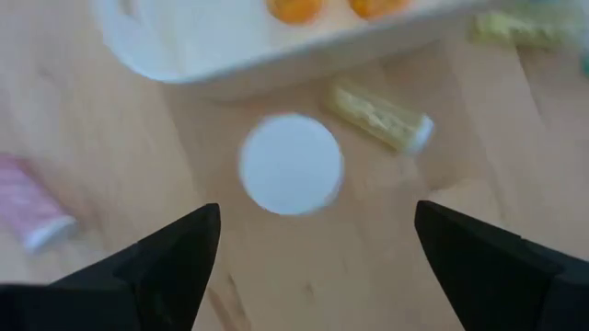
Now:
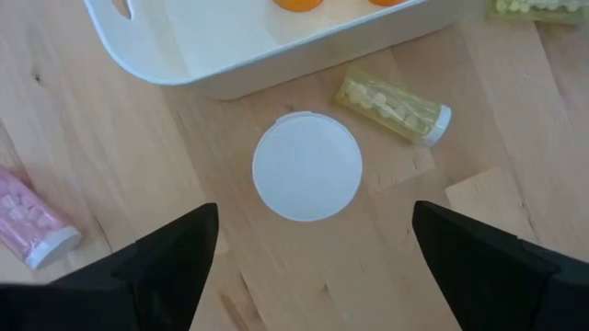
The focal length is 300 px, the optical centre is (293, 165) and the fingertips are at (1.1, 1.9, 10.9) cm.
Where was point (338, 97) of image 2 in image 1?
[329, 106]
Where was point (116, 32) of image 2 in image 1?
[118, 29]
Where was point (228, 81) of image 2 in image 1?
[222, 82]
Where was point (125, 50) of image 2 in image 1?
[129, 46]
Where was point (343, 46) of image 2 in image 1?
[334, 57]
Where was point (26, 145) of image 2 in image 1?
[30, 137]
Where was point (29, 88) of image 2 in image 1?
[34, 83]
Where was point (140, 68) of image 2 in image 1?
[142, 64]
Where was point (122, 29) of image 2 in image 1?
[125, 27]
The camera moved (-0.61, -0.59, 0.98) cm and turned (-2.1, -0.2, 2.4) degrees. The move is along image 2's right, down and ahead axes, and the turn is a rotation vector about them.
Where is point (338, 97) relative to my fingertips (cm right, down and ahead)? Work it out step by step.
Match in image 1: (329, 106)
Lens distortion: small, but the parallax is too slight for a reliable depth
Depth ≈ 18.1 cm
Right of the camera = (x − centre x) × depth ÷ focal length = (338 − 293) × 18.1 ÷ 300 = 2.7 cm
Down from the camera = (y − centre y) × depth ÷ focal length = (97 − 165) × 18.1 ÷ 300 = -4.1 cm
Offset = (right, down, depth) − fingertips = (2.7, -4.1, 18.1) − (1.1, 1.9, 10.9) = (1.6, -6.0, 7.2) cm
Is that point where the fingertips would close? no
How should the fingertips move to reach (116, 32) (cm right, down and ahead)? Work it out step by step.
Match in image 1: (118, 29)
Lens distortion: small
With the camera's turn undone = (118, 29) rotated by (2.1, 0.2, -2.4) degrees = (111, 23)
Disparity in y = 23 − 32 = -9 px, too small to triangulate
Depth ≈ 10.7 cm
Right of the camera = (x − centre x) × depth ÷ focal length = (116 − 293) × 10.7 ÷ 300 = -6.3 cm
Down from the camera = (y − centre y) × depth ÷ focal length = (32 − 165) × 10.7 ÷ 300 = -4.7 cm
Offset = (right, down, depth) − fingertips = (-6.3, -4.7, 10.7) − (1.1, 1.9, 10.9) = (-7.4, -6.6, -0.2) cm
Is that point where the fingertips would close? no
